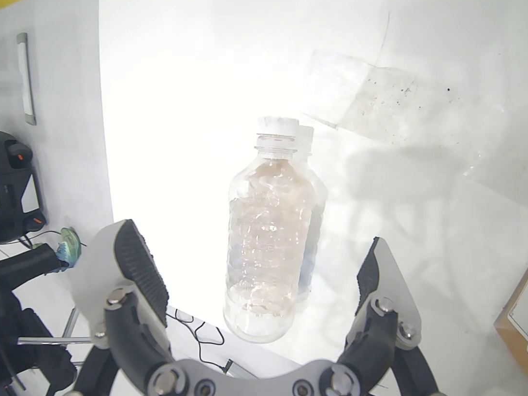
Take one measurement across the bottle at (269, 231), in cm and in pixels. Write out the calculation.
Real size: about 17.4 cm
Endpoints: (264, 342), (275, 117)
Apparent size = sqrt((275 - 264)^2 + (342 - 117)^2) = 225 px
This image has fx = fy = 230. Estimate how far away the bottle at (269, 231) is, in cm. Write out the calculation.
Depth = focal length * real size / apparent size = 230 * 17.4 / 225 = 17.8 cm
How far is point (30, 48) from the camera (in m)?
1.114
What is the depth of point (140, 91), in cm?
23.2
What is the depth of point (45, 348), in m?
1.087
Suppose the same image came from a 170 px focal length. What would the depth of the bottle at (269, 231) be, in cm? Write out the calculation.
Depth = focal length * real size / apparent size = 170 * 17.4 / 225 = 13.1 cm
